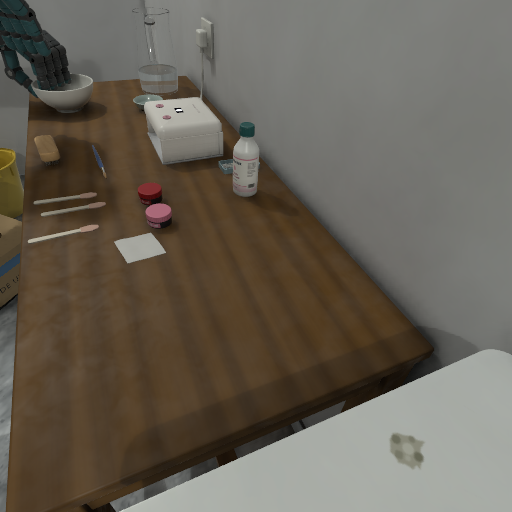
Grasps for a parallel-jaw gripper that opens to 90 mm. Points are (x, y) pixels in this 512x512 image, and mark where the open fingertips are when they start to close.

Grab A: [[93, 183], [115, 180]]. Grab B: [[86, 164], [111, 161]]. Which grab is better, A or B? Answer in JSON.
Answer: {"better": "B", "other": "slips"}

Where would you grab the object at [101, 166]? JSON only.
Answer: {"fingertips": [[91, 163], [107, 161]]}

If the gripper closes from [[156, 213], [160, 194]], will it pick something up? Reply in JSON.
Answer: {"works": false, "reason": "finger_hits_object"}

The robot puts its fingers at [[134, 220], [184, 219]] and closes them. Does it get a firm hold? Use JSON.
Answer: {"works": true}

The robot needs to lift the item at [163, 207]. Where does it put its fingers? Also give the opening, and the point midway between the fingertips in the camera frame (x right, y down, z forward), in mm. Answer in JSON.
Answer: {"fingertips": [[140, 222], [178, 217]], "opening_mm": 66, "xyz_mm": [-168, -63, 637]}

